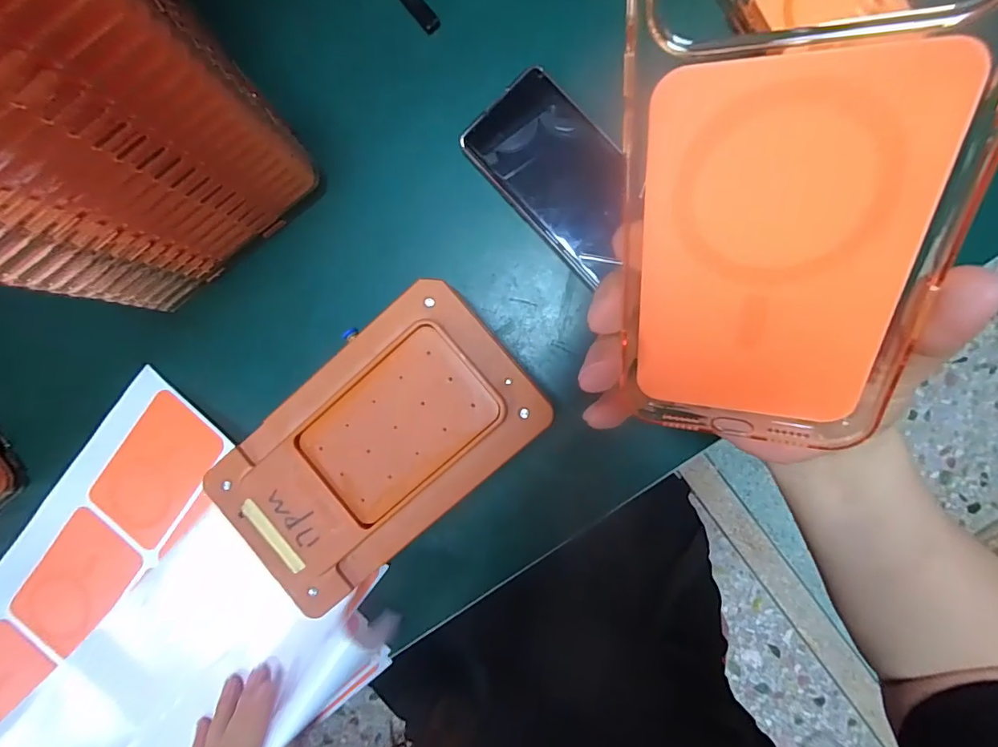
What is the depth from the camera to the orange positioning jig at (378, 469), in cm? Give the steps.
Opposite edges: (250, 549), (497, 341)
True size parallel to the image plane ≈ 19.2 cm
Apparent size = √((497 − 250)² + (549 − 341)²) = 323 px
Focal length ≈ 480 px
Distance from the camera = focal length × true size / apparent size = 480 × 19.2 / 323 = 28.5 cm
